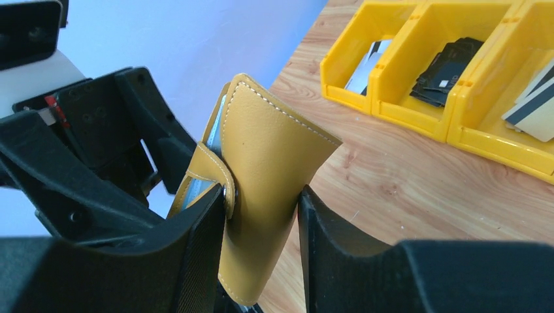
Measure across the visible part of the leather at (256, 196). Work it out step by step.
Physical span: about 5.8 cm
Opposite edges: (191, 162), (294, 216)
Span in pixels = sqrt((294 - 191)^2 + (216 - 162)^2) = 116 px
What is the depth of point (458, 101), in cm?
31.9
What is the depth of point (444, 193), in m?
0.356
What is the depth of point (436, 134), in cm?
35.9
